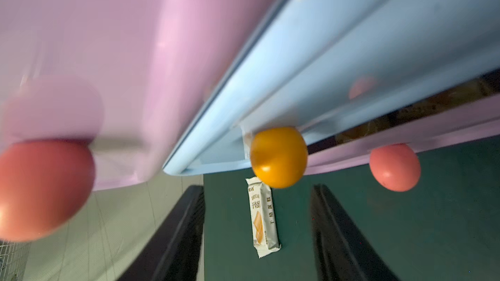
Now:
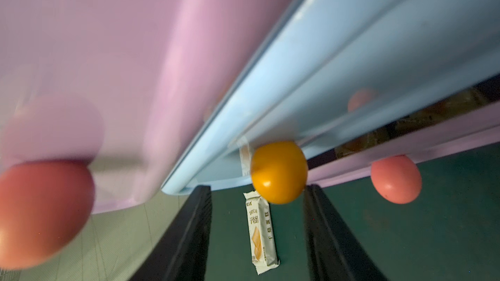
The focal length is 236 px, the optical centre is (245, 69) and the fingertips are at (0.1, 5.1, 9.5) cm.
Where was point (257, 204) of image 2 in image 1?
[259, 189]
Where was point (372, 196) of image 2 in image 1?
[371, 181]
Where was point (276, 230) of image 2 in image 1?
[277, 214]
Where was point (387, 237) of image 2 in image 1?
[387, 221]
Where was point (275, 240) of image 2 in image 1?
[276, 224]
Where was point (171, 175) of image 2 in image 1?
[172, 156]
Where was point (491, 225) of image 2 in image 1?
[498, 209]
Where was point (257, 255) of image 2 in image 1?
[259, 239]
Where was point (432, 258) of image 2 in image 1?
[434, 241]
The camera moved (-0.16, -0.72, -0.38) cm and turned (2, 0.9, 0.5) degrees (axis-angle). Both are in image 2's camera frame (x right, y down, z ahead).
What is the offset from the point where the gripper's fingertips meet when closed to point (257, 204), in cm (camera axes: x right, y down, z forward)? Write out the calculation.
In image 1: (259, 189)
Lens distortion: small
Without the rotation = (259, 189) rotated by (-2, -0.9, -0.5) degrees = (257, 199)
Parallax in y = 199 - 204 = -5 px, too small to triangulate
Depth by eye ≈ 30.3 cm
Right of the camera ≈ 1.5 cm
Down from the camera ≈ 16.2 cm
From the fingertips = (right, down, depth) - fingertips = (1.5, 16.2, 30.3) - (0.1, 5.1, 9.5) = (1.4, 11.1, 20.8) cm
Would the fingertips close on that exact spot? no
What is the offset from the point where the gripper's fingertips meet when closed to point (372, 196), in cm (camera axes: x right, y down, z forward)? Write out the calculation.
In image 1: (371, 181)
Lens distortion: small
Without the rotation = (371, 181) rotated by (-2, -0.9, -0.5) degrees = (369, 189)
Parallax in y = 189 - 196 = -7 px, too small to triangulate
Depth by eye ≈ 18.1 cm
Right of the camera ≈ 9.7 cm
Down from the camera ≈ 9.1 cm
From the fingertips = (right, down, depth) - fingertips = (9.7, 9.1, 18.1) - (0.1, 5.1, 9.5) = (9.6, 4.0, 8.6) cm
Would the fingertips close on that exact spot? no
